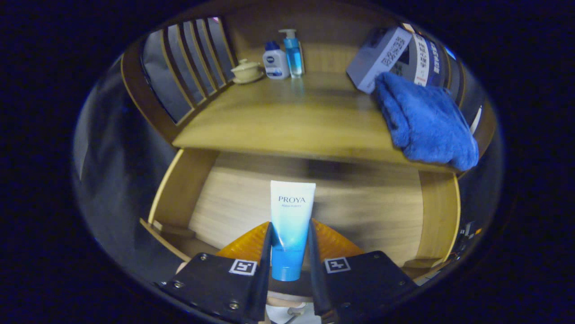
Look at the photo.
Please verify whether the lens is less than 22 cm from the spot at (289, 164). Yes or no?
no
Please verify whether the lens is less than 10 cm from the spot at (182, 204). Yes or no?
no
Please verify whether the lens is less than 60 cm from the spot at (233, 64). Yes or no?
yes
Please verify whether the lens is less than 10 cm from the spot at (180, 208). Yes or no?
no
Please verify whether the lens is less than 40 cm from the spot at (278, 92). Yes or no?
yes
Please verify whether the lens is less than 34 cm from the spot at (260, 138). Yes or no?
yes
